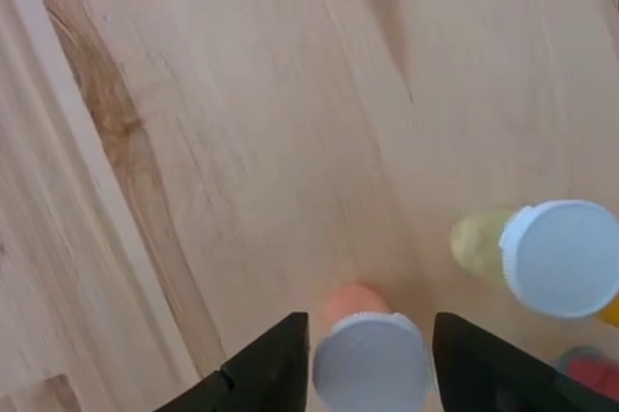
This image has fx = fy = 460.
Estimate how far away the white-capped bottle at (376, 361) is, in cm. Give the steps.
Real size ≈ 2.6 cm
Edges: (318, 347), (431, 375)
Apparent size = √((431 − 318)² + (375 − 347)²) = 116 px
Depth = focal length × real size / apparent size = 460 × 2.6 / 116 = 10.3 cm
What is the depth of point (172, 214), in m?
0.165
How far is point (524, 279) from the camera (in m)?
0.104
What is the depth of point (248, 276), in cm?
16.8
